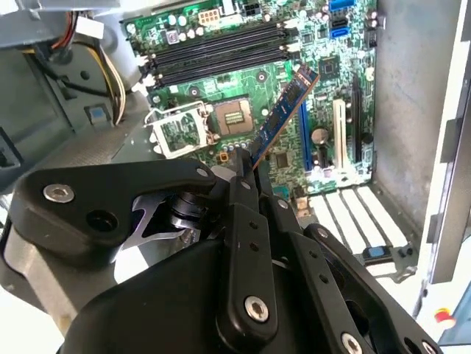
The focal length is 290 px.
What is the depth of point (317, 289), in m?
0.075
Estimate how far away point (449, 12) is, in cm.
19.3
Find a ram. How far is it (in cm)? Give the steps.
Pixel: (283, 110)
Edge pixels: (251, 155), (311, 69)
Span in the image = sqrt((311 - 251)**2 + (155 - 69)**2) = 105 px
Physical span ~ 5.2 cm
Depth = focal length * physical span / span in the image = 290 * 5.2 / 105 = 14.4 cm
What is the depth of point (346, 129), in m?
0.341
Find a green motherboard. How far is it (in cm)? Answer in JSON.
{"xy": [294, 30], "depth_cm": 27.6}
